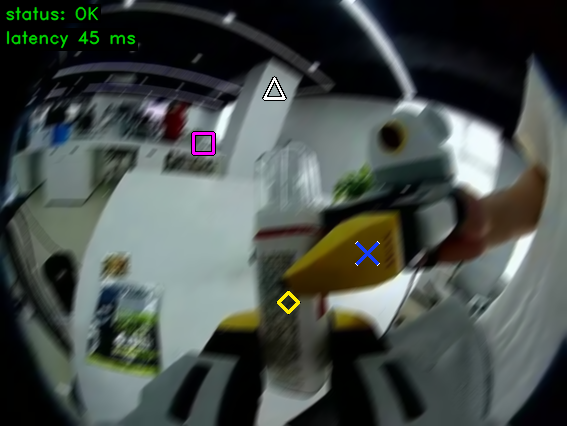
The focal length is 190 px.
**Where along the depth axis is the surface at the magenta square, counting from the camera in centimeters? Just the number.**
429.5

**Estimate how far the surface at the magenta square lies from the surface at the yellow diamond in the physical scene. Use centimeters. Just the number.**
532.3

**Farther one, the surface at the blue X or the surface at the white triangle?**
surface at the white triangle

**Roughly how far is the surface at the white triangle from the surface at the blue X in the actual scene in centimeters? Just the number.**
319.3

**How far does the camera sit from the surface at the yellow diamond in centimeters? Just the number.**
7.5

